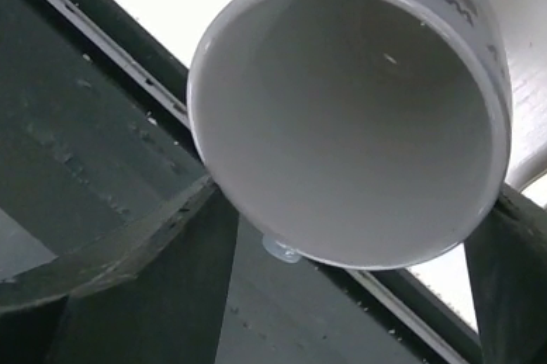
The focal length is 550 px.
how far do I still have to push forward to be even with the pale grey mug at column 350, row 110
approximately 2.5 centimetres
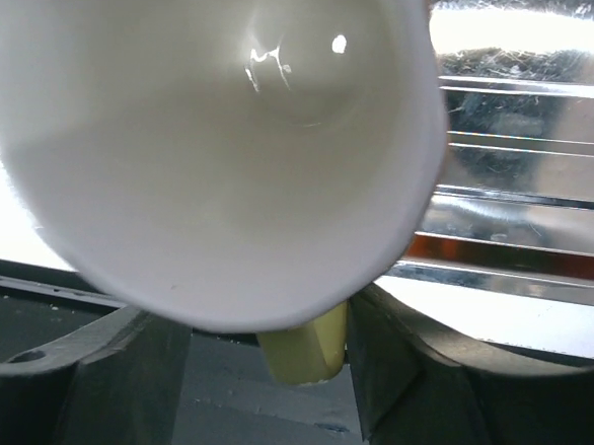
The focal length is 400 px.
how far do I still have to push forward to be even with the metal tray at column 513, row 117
approximately 4.9 centimetres
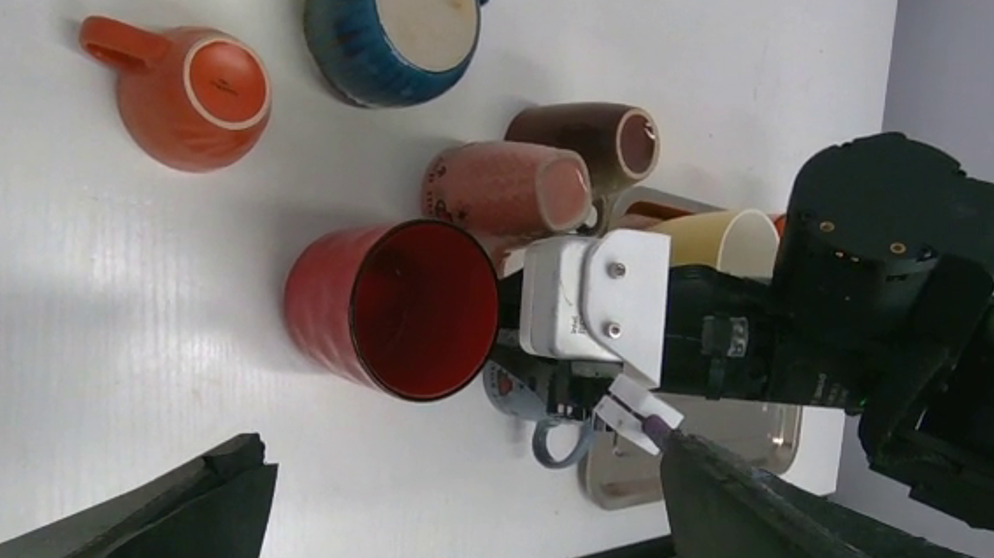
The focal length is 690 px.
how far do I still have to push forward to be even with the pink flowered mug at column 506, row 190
approximately 22.7 centimetres
